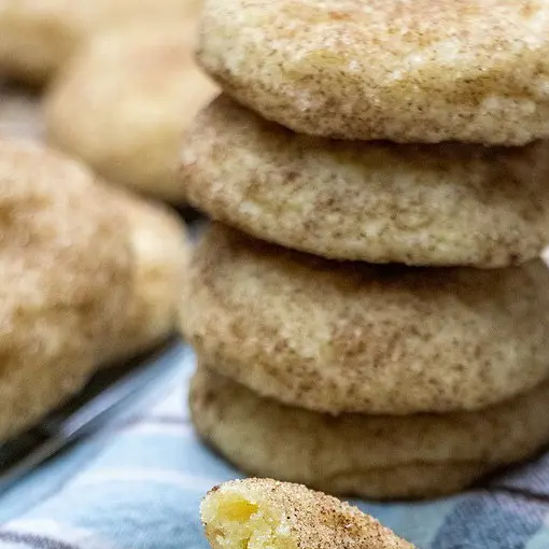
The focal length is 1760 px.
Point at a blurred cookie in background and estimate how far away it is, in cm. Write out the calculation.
Pixel: (129, 106)
Endpoints: (106, 177), (155, 24)
Size in the image = sqrt((155 - 106)^2 + (177 - 24)^2) = 161 px
True size: about 4.2 cm
Depth = focal length * true size / size in the image = 1760 * 4.2 / 161 = 45.9 cm
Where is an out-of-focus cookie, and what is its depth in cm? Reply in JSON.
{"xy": [386, 192], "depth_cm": 28.3}
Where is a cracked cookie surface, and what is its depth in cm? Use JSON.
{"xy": [371, 327], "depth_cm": 29.1}
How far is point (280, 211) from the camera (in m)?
0.28
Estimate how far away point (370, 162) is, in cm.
28.5
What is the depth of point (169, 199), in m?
0.46
